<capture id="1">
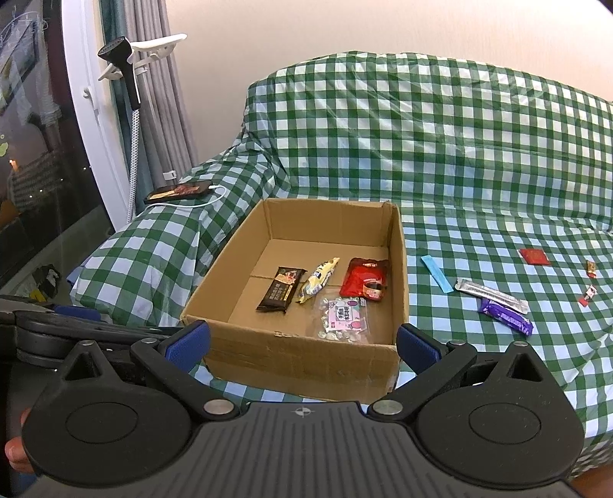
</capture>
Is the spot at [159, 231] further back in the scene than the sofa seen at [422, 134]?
No.
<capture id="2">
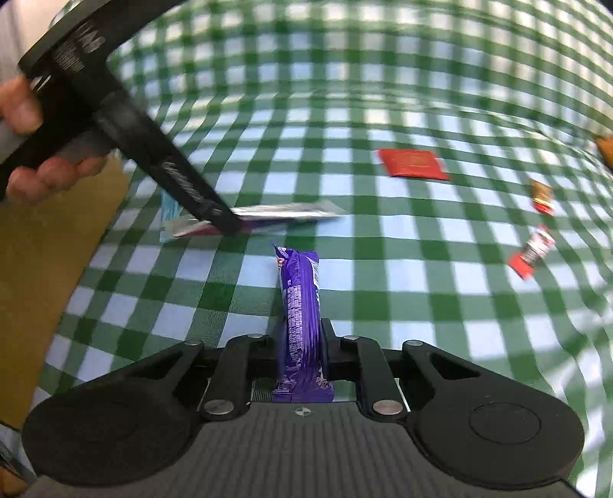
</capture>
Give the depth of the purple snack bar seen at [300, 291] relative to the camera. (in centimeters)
About 14.7 cm.
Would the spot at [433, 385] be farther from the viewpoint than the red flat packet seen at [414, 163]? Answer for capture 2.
No.
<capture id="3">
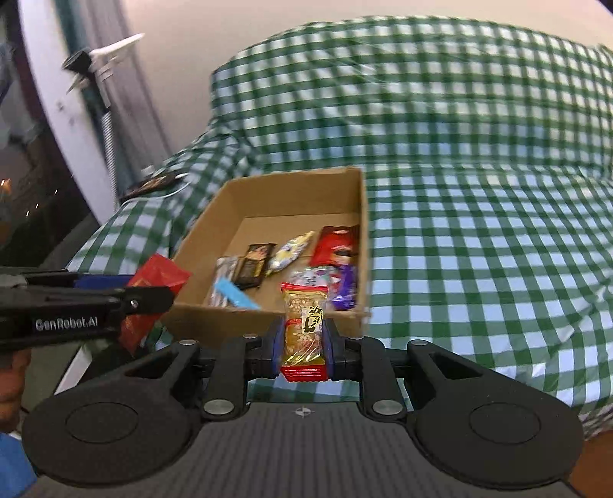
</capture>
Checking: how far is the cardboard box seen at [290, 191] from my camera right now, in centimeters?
About 58.5 cm.
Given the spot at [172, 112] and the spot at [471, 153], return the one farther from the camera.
The spot at [172, 112].
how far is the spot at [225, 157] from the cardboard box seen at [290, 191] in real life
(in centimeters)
About 26.9 cm.
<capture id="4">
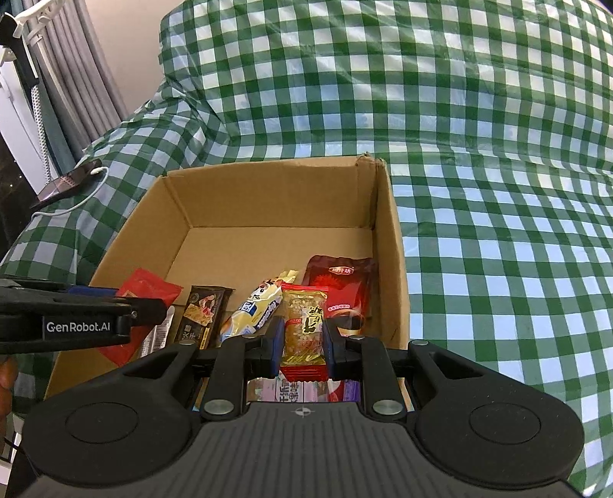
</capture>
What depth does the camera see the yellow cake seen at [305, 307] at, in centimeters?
About 14.3 cm.
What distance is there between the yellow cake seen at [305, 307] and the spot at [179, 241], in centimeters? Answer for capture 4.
About 30.3 cm.
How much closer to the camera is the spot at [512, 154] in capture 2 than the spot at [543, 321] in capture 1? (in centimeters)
5.2 cm.
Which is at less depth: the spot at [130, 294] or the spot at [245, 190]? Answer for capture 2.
The spot at [130, 294].
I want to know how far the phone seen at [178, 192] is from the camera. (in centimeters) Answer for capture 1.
About 58.4 cm.
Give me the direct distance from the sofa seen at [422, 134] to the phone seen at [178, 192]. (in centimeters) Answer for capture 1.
About 63.4 cm.
